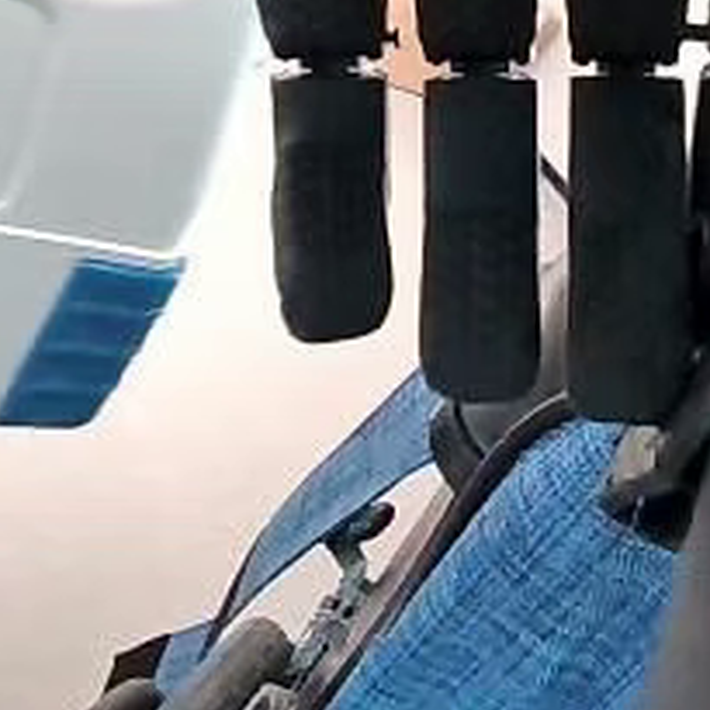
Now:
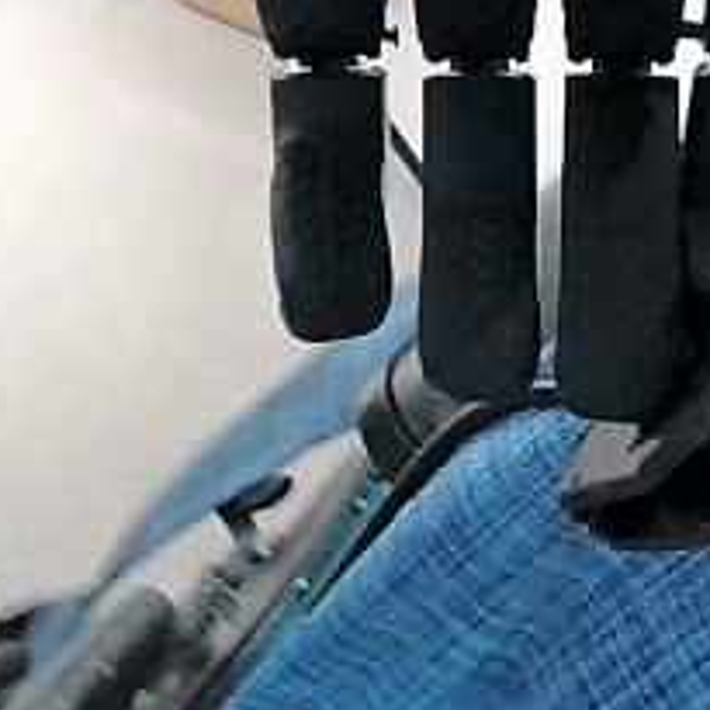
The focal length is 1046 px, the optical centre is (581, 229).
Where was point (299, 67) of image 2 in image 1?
on the gripper
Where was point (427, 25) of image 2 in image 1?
on the gripper
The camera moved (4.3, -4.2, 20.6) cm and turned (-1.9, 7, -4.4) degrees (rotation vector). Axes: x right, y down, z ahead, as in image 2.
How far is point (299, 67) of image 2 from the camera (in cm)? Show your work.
Same point in image 1: it moves with the camera, so can't triangulate
Estimated depth ≈ 12.4 cm
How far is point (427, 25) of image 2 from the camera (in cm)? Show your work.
Same point in image 1: it moves with the camera, so can't triangulate
Estimated depth ≈ 12.5 cm
